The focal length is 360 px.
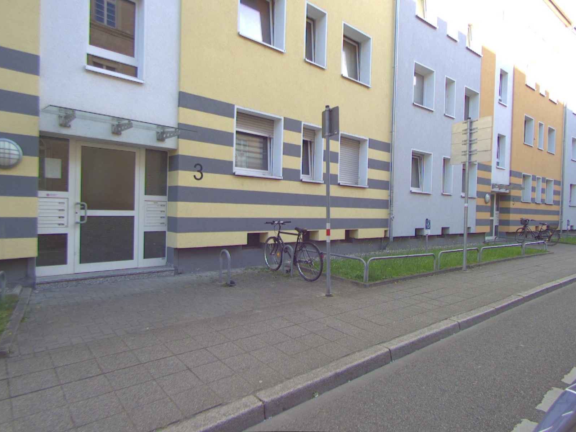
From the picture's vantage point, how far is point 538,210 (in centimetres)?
1845

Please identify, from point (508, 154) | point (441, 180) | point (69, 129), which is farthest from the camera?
point (508, 154)

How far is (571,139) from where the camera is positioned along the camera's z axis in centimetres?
2129

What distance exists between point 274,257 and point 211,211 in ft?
5.80

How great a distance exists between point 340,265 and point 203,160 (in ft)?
11.4

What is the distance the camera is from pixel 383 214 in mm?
10775

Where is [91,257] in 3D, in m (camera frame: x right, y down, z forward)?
(-3.30, 0.67, 6.02)

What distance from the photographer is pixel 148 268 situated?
6.42 metres

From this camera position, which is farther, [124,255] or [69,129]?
[124,255]

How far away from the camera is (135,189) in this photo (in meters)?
6.39

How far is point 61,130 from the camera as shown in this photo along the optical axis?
5360 millimetres

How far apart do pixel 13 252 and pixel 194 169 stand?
3003 millimetres

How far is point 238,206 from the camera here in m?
7.40

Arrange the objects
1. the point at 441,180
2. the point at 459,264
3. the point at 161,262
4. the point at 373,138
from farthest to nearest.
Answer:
the point at 441,180
the point at 373,138
the point at 459,264
the point at 161,262

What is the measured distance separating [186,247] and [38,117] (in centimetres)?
304

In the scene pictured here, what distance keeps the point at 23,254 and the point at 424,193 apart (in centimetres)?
1100

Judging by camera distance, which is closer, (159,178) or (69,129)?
(69,129)

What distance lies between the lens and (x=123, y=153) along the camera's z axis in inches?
300

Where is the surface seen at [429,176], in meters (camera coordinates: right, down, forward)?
(4.94, -1.33, 12.46)

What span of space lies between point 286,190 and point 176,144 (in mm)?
2699

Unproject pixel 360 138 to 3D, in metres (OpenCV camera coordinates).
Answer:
(2.08, -2.15, 10.26)

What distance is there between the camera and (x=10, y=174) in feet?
16.2

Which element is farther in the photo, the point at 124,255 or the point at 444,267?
the point at 444,267
